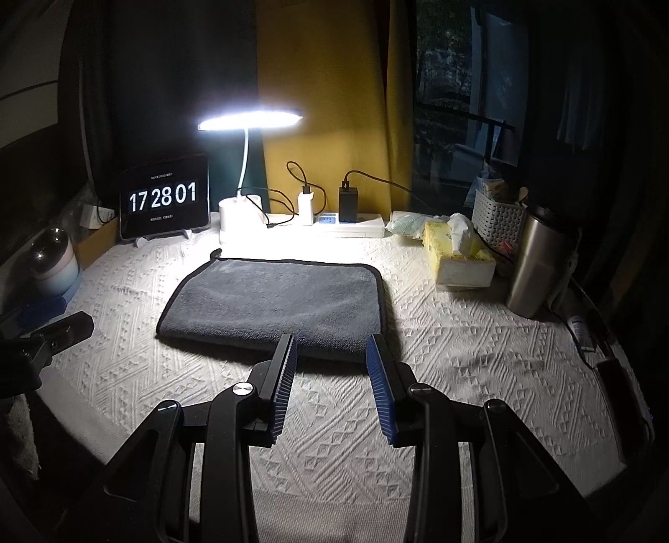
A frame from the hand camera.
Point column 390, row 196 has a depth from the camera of 55 centimetres.
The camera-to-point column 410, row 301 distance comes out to 36 centimetres.
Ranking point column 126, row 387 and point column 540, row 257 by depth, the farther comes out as point column 540, row 257.
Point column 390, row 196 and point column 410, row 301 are 28 centimetres apart.
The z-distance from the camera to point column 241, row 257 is 46 centimetres.
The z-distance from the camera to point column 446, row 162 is 226 centimetres.
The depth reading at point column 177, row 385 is 24 centimetres.
